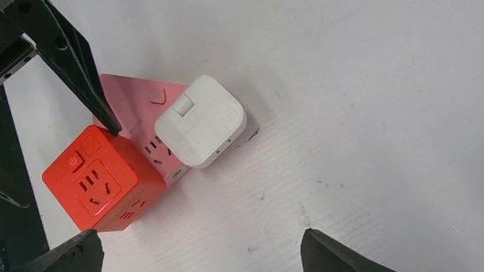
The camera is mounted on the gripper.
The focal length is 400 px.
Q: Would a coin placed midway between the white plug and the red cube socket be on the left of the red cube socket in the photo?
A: No.
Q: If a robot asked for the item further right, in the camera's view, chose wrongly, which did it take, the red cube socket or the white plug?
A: The red cube socket.
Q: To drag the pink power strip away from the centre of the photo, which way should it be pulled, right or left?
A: Left.
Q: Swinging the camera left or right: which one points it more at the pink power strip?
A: Left.
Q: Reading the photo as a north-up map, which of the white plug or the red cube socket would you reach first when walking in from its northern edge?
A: The white plug.
